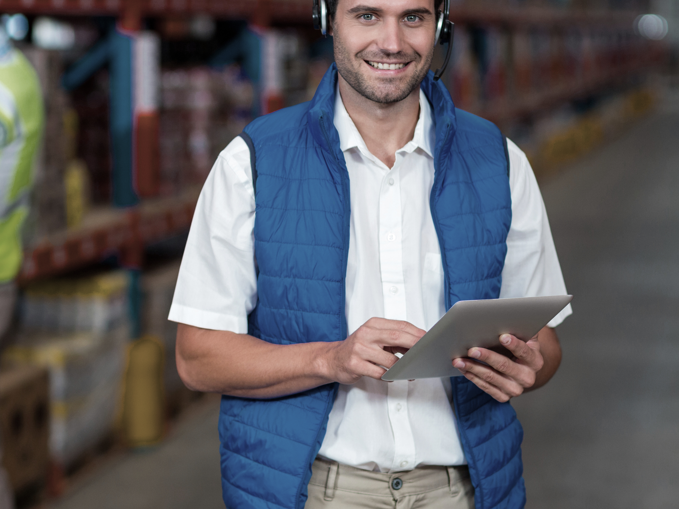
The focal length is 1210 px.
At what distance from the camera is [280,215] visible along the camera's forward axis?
2118 millimetres

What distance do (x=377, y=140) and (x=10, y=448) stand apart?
302 cm

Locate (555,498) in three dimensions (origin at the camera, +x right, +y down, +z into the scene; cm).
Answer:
(94, 107, 540)

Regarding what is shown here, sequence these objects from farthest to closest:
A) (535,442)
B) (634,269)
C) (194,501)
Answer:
(634,269), (535,442), (194,501)

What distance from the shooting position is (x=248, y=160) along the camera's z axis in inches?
84.4

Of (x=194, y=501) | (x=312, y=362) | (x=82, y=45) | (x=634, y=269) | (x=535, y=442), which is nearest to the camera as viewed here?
(x=312, y=362)

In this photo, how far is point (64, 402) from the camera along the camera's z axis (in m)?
5.22

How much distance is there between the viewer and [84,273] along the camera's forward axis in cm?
620

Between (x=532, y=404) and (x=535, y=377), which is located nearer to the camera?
(x=535, y=377)

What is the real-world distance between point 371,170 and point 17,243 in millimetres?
2062

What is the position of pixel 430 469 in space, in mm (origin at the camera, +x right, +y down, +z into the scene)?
(165, 392, 2233)

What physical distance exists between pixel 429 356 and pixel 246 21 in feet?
18.9

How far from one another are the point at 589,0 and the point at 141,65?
58.7ft

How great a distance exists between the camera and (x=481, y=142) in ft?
7.48

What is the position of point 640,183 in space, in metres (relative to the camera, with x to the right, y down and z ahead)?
(3.95, -0.94, 16.19)

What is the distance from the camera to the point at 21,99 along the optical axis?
378 cm

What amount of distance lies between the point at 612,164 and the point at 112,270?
13425 mm

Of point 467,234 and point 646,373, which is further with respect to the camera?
point 646,373

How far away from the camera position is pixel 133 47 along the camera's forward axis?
5.68 meters

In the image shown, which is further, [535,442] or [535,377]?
[535,442]

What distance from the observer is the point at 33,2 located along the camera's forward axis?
15.6 ft

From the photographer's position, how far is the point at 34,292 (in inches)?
228

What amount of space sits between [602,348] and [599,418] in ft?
4.89
